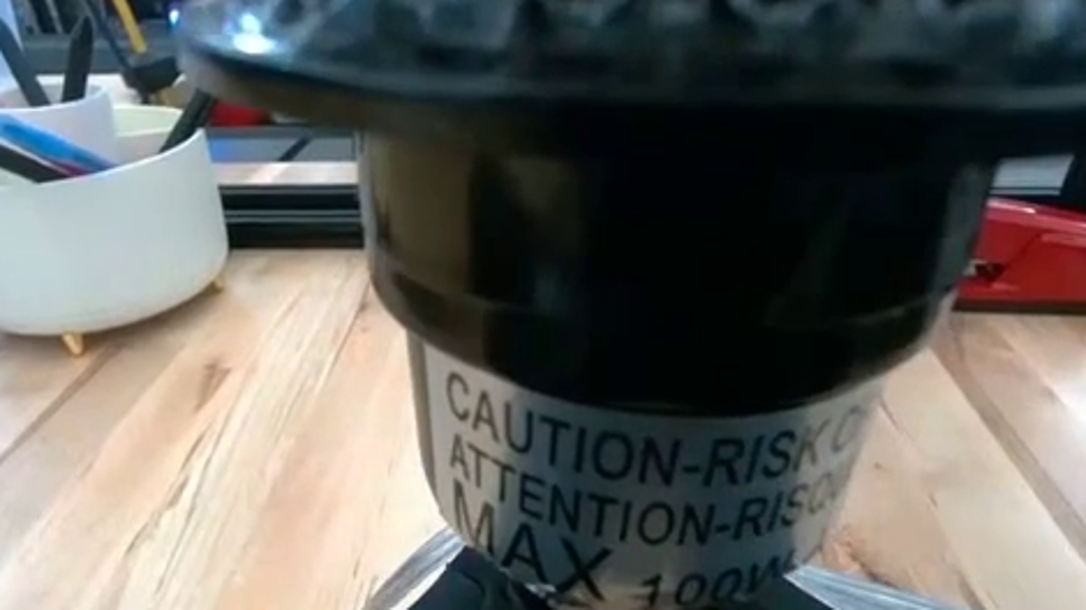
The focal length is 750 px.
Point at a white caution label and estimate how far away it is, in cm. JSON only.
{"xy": [643, 514], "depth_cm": 6.1}
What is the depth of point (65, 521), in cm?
29.7
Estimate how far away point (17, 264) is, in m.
0.368
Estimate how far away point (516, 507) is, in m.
0.065
